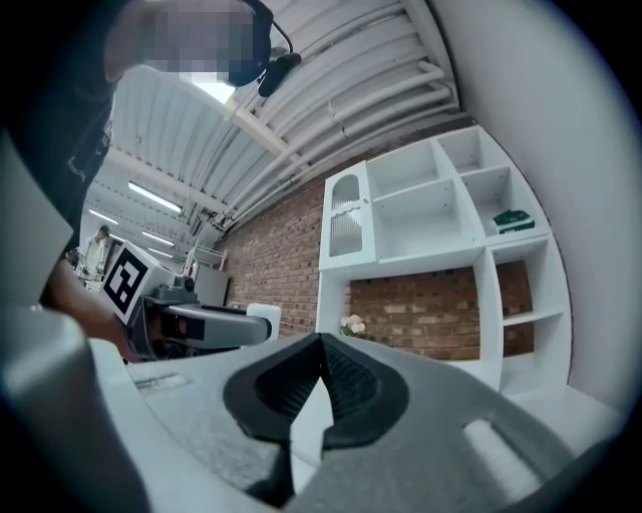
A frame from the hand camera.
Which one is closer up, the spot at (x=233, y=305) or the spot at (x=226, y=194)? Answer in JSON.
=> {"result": "spot at (x=233, y=305)"}
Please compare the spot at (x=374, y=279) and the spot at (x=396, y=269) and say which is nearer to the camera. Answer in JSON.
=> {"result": "spot at (x=396, y=269)"}
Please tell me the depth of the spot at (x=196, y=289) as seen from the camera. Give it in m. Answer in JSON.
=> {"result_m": 1.85}
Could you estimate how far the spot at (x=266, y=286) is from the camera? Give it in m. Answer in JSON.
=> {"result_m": 1.64}
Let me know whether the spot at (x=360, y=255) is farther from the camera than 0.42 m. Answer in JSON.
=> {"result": true}
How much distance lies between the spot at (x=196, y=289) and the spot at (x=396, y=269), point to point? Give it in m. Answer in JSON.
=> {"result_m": 2.54}
